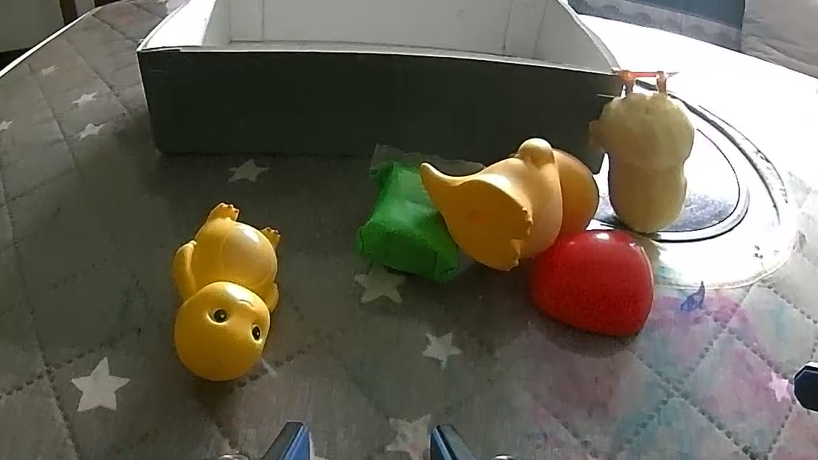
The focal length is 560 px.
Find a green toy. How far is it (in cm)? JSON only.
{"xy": [406, 233], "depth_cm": 23.2}
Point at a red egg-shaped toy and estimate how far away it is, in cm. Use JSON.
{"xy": [593, 282], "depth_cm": 22.4}
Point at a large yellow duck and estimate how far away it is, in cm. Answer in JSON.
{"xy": [507, 214], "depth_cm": 21.3}
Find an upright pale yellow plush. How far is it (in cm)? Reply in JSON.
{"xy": [649, 165], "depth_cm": 25.6}
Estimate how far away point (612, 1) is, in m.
1.623
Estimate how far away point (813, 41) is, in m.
1.395
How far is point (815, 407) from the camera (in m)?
0.163
